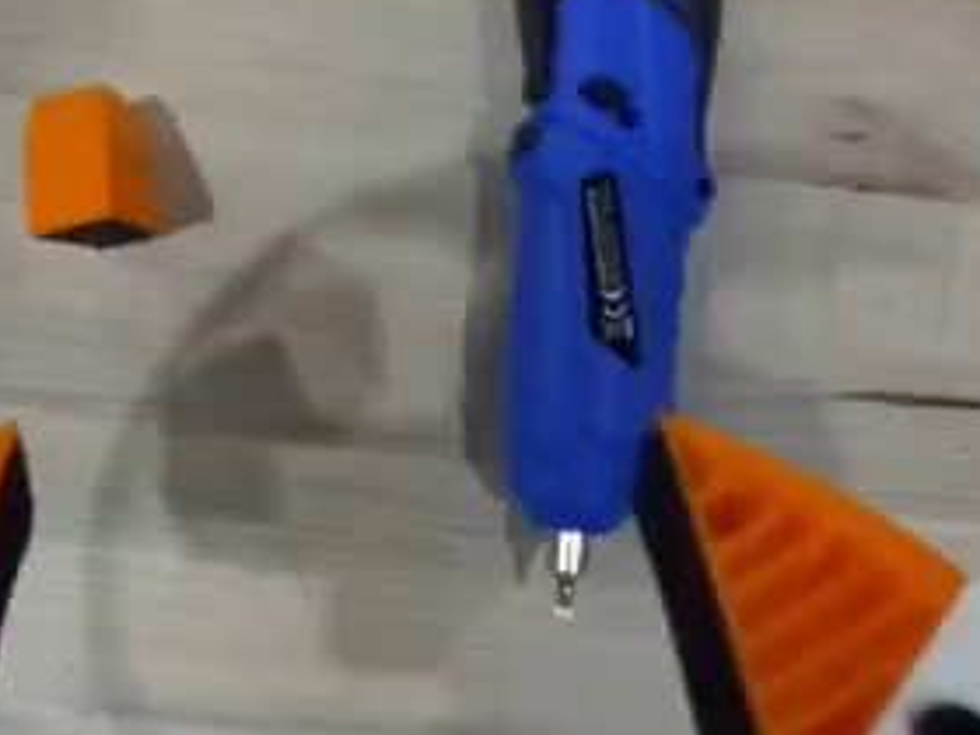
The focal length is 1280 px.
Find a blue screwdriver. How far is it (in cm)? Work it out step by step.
Location: (621, 1)
Opposite edges: (515, 198), (707, 202)
Size in pixels = √((707 - 515)² + (202 - 198)²) = 192 px
Actual size ≈ 5.1 cm
Distance = focal length × actual size / size in pixels = 1280 × 5.1 / 192 = 34.0 cm
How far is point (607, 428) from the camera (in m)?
0.333
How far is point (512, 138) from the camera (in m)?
0.345
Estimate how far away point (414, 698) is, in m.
0.384
